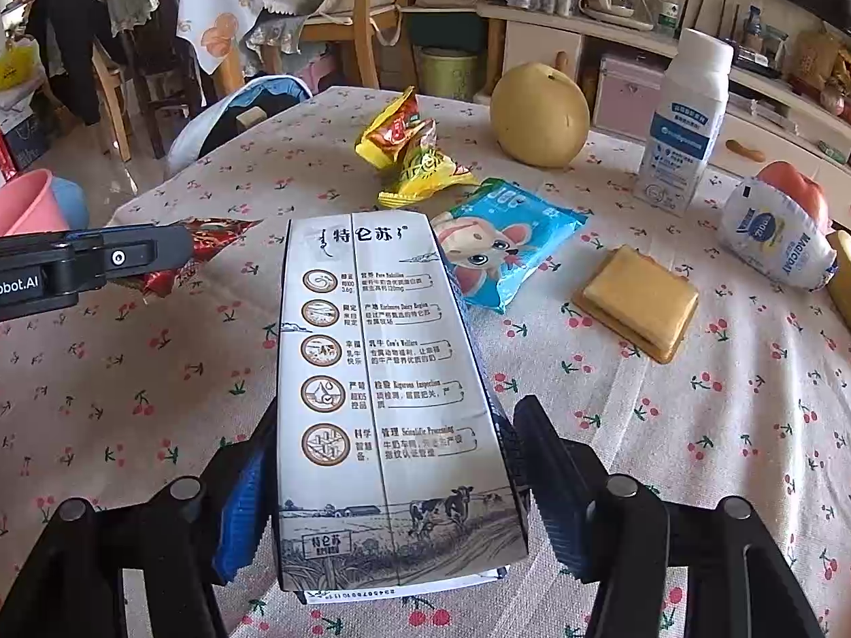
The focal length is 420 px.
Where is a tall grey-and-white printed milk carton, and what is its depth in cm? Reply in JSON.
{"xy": [387, 393], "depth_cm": 10.4}
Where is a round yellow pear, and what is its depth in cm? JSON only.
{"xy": [539, 114], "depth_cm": 26.6}
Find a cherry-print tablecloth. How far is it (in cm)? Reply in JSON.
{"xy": [746, 461], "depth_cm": 13.3}
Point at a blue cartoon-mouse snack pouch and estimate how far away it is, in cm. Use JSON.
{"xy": [501, 243], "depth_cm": 21.2}
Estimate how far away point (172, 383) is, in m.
0.18
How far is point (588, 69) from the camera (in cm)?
107.7
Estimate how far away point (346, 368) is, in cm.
10.8
